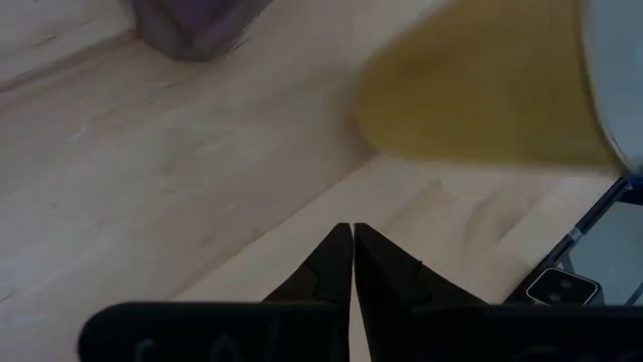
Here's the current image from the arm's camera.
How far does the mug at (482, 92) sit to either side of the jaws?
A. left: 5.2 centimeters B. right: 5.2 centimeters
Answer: B
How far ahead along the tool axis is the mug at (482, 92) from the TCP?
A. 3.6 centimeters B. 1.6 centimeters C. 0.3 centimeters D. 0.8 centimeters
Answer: A
